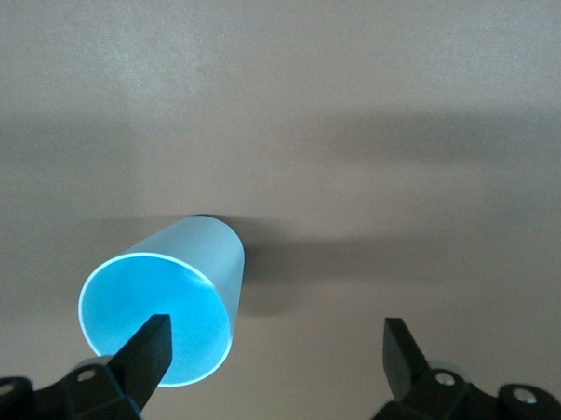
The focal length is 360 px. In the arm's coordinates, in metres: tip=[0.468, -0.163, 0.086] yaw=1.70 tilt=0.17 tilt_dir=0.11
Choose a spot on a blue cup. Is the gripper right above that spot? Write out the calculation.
Blue cup: at (168, 275)
Going straight down, the gripper lands at: (286, 255)
Error right in the image ≈ -0.080 m
Error up in the image ≈ -0.009 m
Image right, in the arm's axes = (cos(yaw), sin(yaw)) = (cos(1.70), sin(1.70)) = (-0.129, 0.992)
Image up, in the arm's axes = (-sin(yaw), cos(yaw)) = (-0.992, -0.129)
Move = error right × image right + error up × image up = -0.080 × (-0.129, 0.992) + (-0.009) × (-0.992, -0.129) = (0.019, -0.078) m
Target = tip + move = (0.468, -0.163) + (0.019, -0.078) = (0.487, -0.241) m
Length of the move = √(0.019² + (-0.078)²) = 0.080 m
Lined up (within 0.02 m)? 0.080 ≥ 0.02, so no
